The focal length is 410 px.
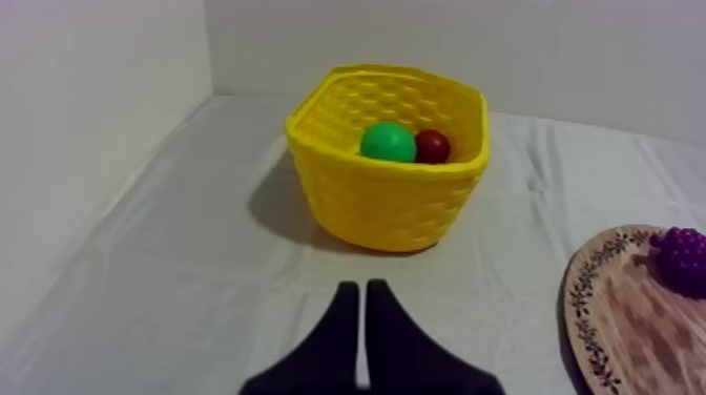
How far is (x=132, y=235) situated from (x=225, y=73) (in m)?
0.39

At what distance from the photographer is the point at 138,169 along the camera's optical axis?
524 mm

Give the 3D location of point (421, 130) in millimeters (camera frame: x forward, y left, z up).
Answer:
(522, -90, 92)

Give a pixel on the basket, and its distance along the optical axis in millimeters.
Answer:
(390, 189), 332 millimeters

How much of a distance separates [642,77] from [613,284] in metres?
0.46

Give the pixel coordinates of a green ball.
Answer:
(390, 142)

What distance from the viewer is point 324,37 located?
2.101ft

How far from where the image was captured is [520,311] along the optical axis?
330 mm

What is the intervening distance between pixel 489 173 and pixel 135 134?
484mm

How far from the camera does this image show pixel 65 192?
37.6 cm

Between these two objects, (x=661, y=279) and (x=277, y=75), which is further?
(x=277, y=75)

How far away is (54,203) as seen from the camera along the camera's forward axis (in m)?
0.36

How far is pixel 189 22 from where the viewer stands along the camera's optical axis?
23.44 inches

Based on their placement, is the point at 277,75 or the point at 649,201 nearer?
the point at 649,201

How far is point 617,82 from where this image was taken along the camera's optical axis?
0.59 meters

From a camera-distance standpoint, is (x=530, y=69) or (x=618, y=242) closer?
(x=618, y=242)

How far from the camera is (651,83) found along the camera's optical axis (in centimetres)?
56.9

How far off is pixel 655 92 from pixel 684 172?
0.541 feet

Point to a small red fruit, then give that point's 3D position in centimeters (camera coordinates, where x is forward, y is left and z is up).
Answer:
[432,147], at (48.3, -9.6, 6.4)

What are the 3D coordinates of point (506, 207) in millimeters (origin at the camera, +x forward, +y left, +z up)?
(446, -178, -8)
